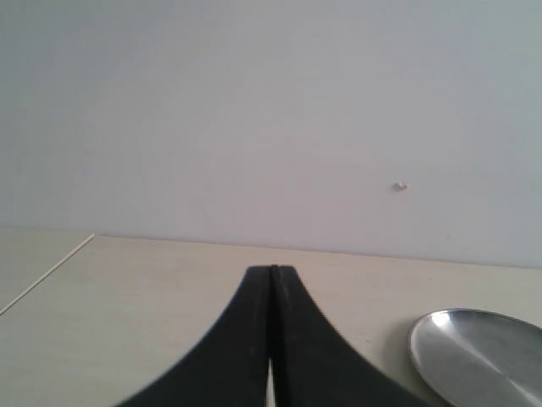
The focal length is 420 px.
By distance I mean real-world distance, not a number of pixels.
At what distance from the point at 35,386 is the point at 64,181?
0.37m

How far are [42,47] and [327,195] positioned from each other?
47.7cm

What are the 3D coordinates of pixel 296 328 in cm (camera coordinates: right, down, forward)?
(0.5, 2.8, 8.3)

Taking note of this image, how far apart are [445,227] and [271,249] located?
284 mm

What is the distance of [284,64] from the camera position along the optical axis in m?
0.60

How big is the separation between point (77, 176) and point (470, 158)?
0.62m

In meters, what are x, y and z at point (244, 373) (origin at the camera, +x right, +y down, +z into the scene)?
(-0.004, 0.030, 0.067)

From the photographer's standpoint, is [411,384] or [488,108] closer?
[411,384]

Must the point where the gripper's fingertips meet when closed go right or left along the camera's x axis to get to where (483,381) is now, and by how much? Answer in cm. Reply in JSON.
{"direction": "right", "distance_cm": 21.5}

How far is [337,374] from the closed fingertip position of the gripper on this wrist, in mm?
53

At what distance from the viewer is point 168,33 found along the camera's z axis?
0.59 metres

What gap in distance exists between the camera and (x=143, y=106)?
2.079 ft

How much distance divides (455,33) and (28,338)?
64.2cm

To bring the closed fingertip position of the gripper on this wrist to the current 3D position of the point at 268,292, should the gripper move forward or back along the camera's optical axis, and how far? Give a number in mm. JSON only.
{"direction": "back", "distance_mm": 22}

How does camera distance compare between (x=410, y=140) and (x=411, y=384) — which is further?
(x=410, y=140)

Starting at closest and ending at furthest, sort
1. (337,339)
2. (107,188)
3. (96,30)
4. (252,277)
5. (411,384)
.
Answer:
1. (337,339)
2. (252,277)
3. (411,384)
4. (96,30)
5. (107,188)

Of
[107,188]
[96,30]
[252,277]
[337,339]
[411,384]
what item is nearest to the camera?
[337,339]

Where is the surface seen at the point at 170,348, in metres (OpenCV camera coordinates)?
(-0.107, 0.177, 0.453)

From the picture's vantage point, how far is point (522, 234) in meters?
0.67

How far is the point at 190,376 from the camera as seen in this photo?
0.07 m

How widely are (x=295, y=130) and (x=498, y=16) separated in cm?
30.6

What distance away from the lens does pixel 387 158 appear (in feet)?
2.09

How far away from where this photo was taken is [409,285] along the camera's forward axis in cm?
61.2

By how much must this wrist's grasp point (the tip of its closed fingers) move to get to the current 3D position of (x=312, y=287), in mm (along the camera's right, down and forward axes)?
(58, 114, 469)

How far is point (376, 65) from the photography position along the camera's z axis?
58.8 cm

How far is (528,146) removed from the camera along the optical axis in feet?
2.02
